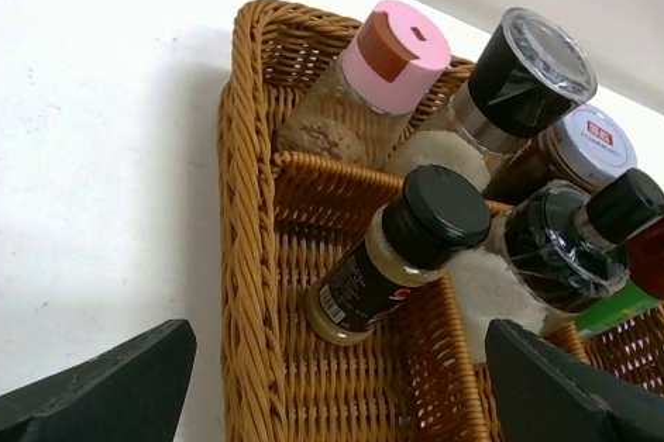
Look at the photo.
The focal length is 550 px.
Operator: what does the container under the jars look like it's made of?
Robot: It looks like woven wicker or a wicker-style plastic.
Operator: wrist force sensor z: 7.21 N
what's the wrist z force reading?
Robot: The wrist z force reads 7.21 N.
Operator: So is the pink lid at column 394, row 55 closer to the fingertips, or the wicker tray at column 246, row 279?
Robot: the wicker tray
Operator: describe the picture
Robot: A gripper's two dark fingers are open over a brown divided basket of seasoning jars and bottles on a white surface.
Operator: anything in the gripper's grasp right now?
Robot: no, nothing held
